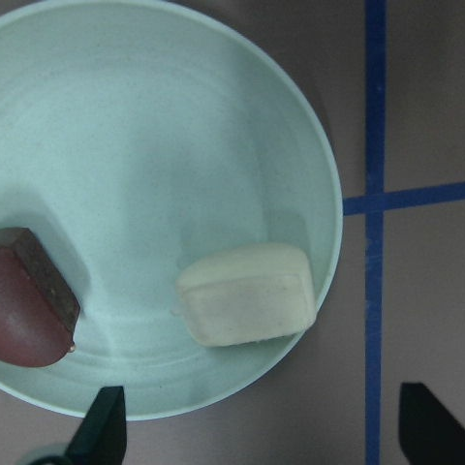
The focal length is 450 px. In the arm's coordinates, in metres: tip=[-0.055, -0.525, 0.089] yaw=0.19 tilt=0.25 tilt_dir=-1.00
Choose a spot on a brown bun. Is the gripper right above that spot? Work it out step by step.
Brown bun: at (14, 309)
Going straight down, the gripper lands at: (242, 328)
Gap right in the picture: about -0.098 m
Gap up in the picture: about 0.015 m
Picture right, in the arm's axes = (cos(yaw), sin(yaw)) = (cos(0.19), sin(0.19)) = (0.982, 0.189)
Picture up, in the arm's axes = (-sin(yaw), cos(yaw)) = (-0.189, 0.982)
Move = gap right * picture right + gap up * picture up = -0.098 * (0.982, 0.189) + 0.015 * (-0.189, 0.982) = (-0.099, -0.004) m
Target = tip + move = (-0.055, -0.525) + (-0.099, -0.004) = (-0.154, -0.529) m
Length of the move = sqrt((-0.099)^2 + (-0.004)^2) = 0.099 m
Lined up (within 0.02 m)? 0.099 >= 0.02, so no
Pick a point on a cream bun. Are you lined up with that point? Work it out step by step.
Cream bun: at (250, 293)
Going straight down, the gripper lands at: (242, 328)
Gap right in the picture: about 0.003 m
Gap up in the picture: about 0.018 m
Picture right, in the arm's axes = (cos(yaw), sin(yaw)) = (cos(0.19), sin(0.19)) = (0.982, 0.189)
Picture up, in the arm's axes = (-sin(yaw), cos(yaw)) = (-0.189, 0.982)
Move = gap right * picture right + gap up * picture up = 0.003 * (0.982, 0.189) + 0.018 * (-0.189, 0.982) = (0.000, 0.018) m
Target = tip + move = (-0.055, -0.525) + (0.000, 0.018) = (-0.055, -0.507) m
Length of the move = sqrt(0.000^2 + 0.018^2) = 0.018 m
Lined up (within 0.02 m)? 0.018 < 0.02, so yes
